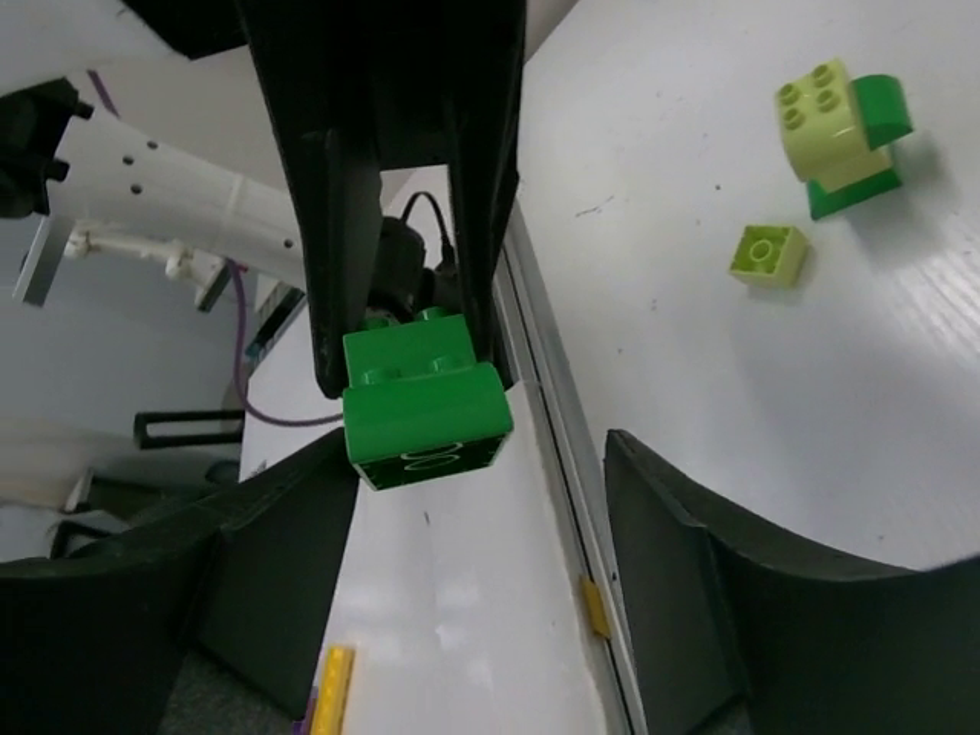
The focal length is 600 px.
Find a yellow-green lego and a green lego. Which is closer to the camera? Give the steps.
Yellow-green lego: at (770, 253), depth ≈ 34.2 cm
Green lego: at (426, 412), depth ≈ 11.8 cm
Comparison: 11.8 < 34.2
Closer to the camera: green lego
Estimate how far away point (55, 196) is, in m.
0.383
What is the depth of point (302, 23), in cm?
13.1
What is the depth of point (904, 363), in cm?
29.2
